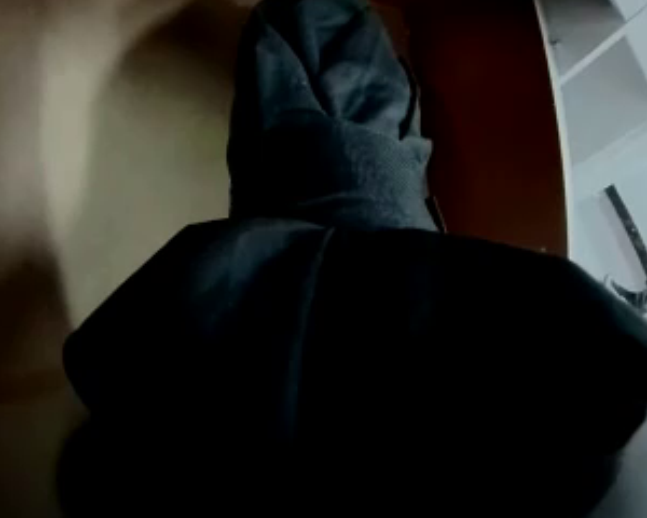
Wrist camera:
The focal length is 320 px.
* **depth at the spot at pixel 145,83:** 0.125 meters
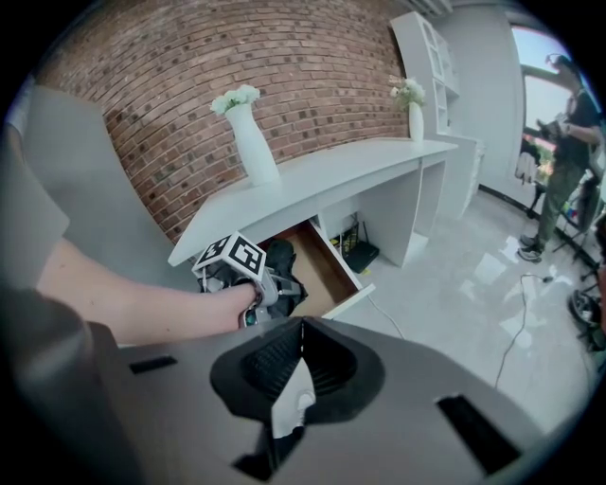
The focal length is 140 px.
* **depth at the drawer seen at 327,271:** 0.444 meters
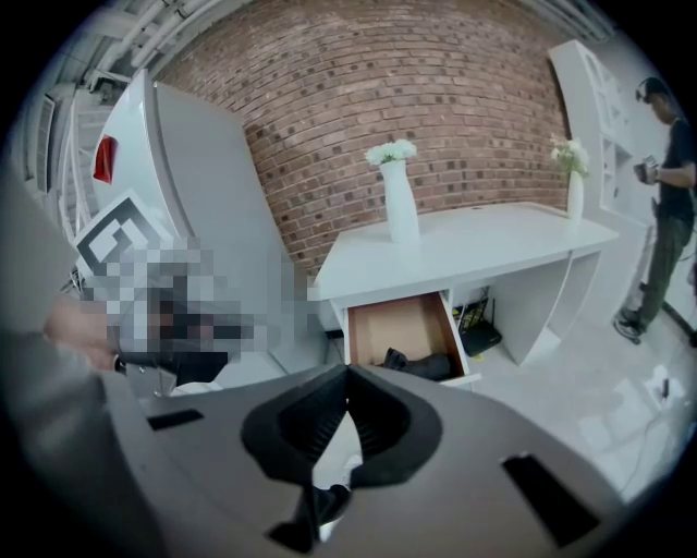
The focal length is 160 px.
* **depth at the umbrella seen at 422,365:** 0.366 meters
